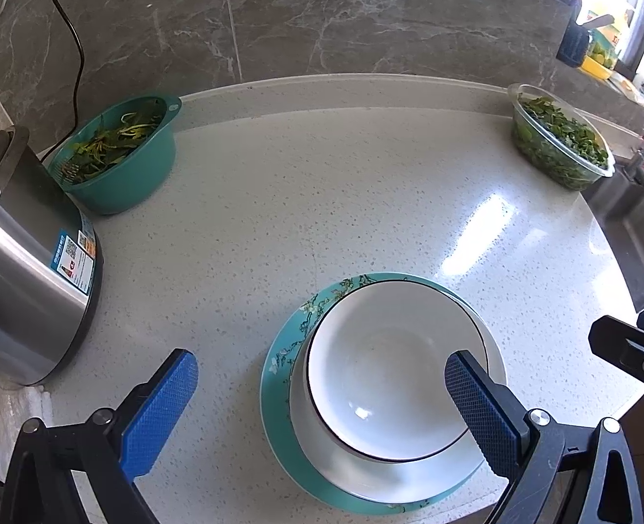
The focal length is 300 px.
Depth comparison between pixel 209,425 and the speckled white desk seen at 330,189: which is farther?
the speckled white desk seen at 330,189
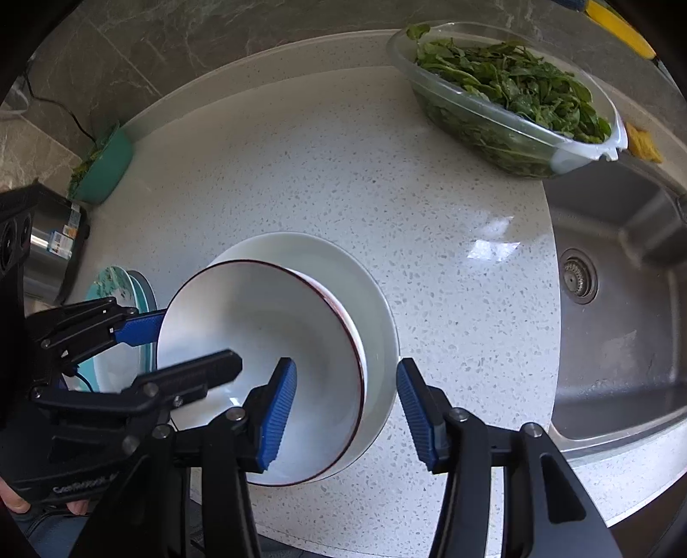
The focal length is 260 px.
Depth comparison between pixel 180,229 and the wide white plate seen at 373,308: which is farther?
pixel 180,229
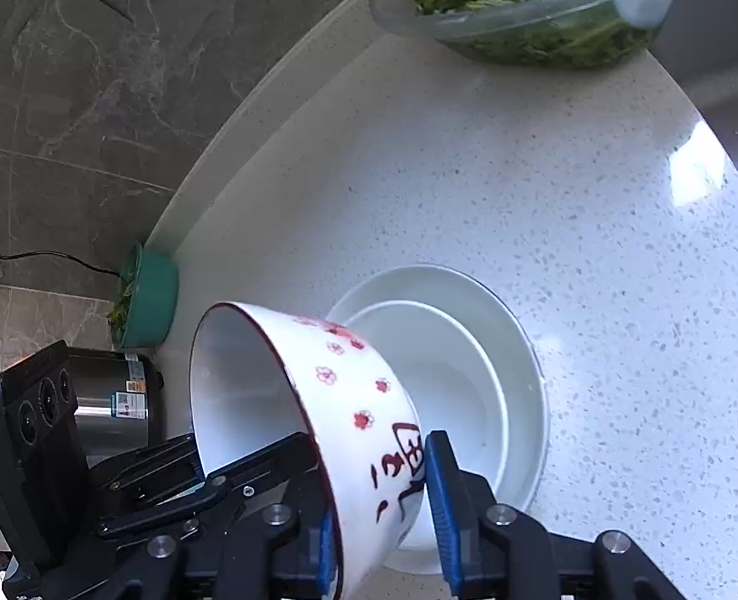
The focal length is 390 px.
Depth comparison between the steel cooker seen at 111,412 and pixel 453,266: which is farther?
the steel cooker seen at 111,412
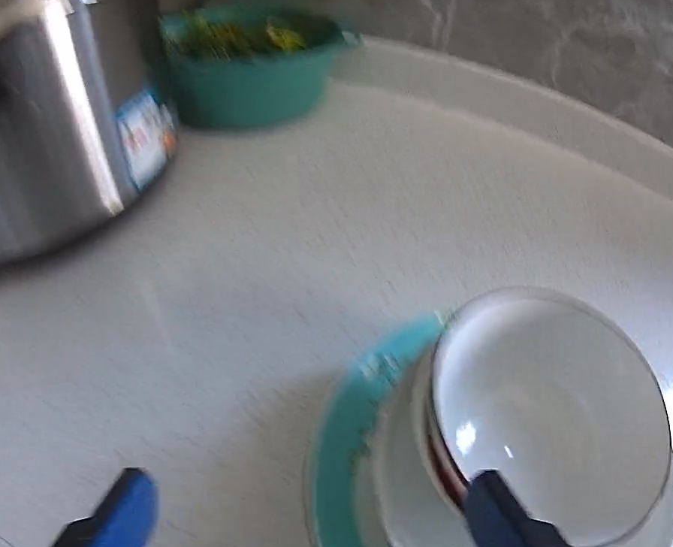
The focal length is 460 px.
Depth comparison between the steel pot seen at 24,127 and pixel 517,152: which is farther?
pixel 517,152
